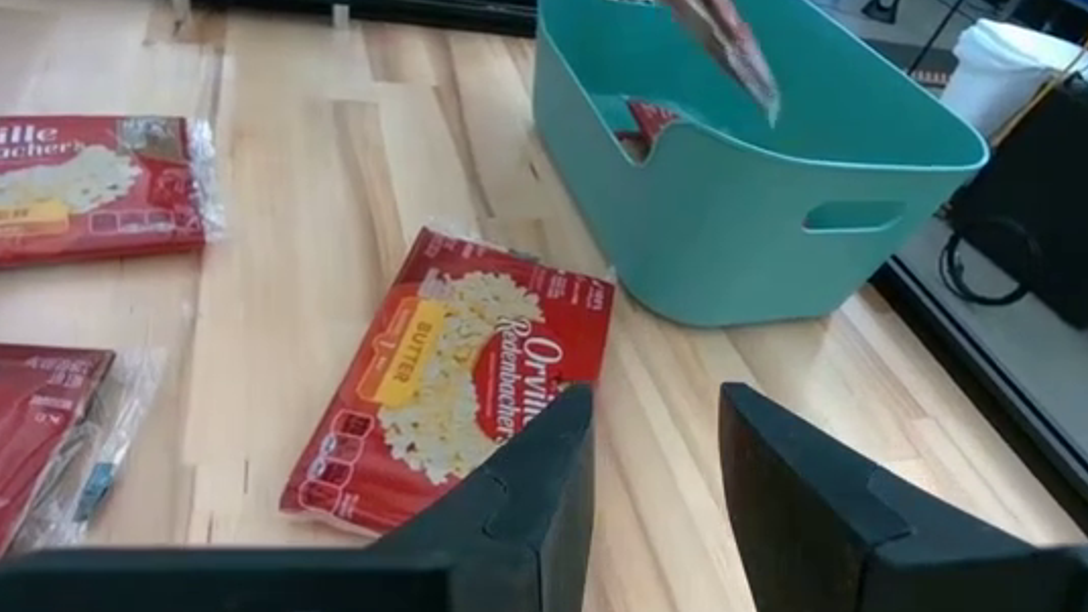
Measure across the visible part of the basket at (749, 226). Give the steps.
Physical size ≈ 26.9 cm
Opposite edges: (540, 6), (876, 270)
Apparent size = sqrt((876 - 540)^2 + (270 - 6)^2) = 427 px
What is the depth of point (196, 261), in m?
0.30
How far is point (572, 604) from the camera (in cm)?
8.1
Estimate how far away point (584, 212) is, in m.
0.40
